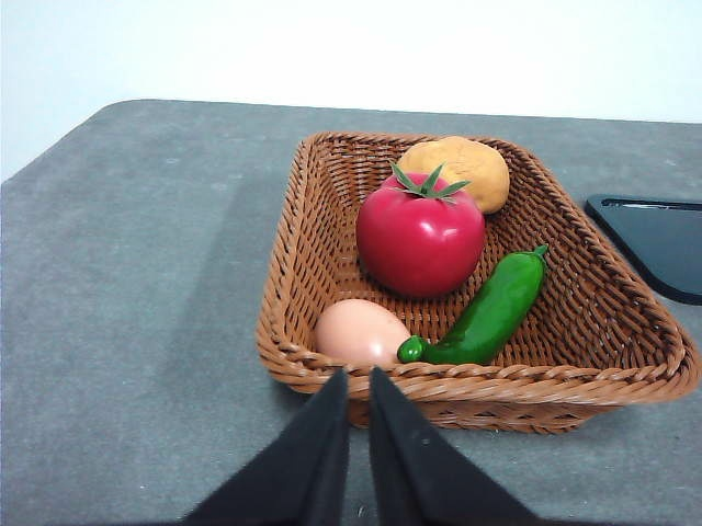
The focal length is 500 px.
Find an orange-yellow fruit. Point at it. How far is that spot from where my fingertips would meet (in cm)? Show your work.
Where the fingertips would meet: pixel (363, 383), depth ≈ 12.3 cm
Orange-yellow fruit: pixel (463, 169), depth ≈ 37.8 cm
Forward = object depth − fingertip depth = 37.8 − 12.3 = 25.5 cm
Right of the fingertips ≈ 7.8 cm
Down from the fingertips ≈ -10.1 cm
Total distance = √(forward² + right² + down²) = √(25.5² + 7.8² + (-10.1)²) = 28.5 cm
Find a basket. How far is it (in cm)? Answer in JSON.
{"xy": [297, 242], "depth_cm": 28.5}
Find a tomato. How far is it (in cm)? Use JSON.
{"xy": [419, 235], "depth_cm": 29.0}
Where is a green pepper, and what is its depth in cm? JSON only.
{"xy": [485, 313], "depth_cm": 27.8}
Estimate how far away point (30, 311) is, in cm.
31.5
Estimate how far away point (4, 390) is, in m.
0.262
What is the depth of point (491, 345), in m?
0.264
